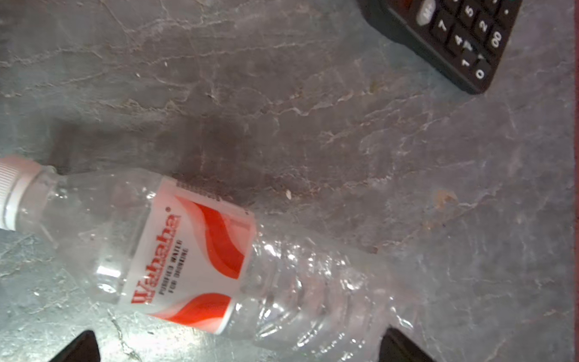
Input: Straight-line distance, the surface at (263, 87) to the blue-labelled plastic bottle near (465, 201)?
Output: I don't see a blue-labelled plastic bottle.
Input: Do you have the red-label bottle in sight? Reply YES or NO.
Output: YES.
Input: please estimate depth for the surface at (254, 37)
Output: Roughly 19.3 centimeters.
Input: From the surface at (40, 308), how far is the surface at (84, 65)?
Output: Roughly 13.7 centimeters.
